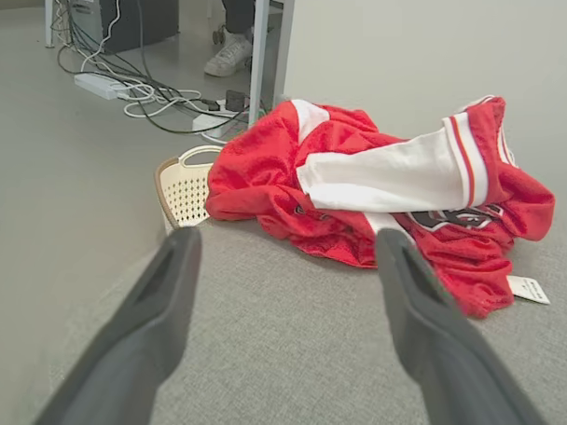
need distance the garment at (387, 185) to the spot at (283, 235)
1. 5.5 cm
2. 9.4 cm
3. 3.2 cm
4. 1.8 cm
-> 2
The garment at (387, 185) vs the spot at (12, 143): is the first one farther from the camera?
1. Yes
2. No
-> 2
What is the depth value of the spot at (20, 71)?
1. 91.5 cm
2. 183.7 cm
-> 2
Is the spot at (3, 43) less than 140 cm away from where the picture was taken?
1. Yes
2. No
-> 2
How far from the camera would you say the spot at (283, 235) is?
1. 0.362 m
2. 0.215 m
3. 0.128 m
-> 1
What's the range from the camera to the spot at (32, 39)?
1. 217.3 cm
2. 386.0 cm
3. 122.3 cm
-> 1
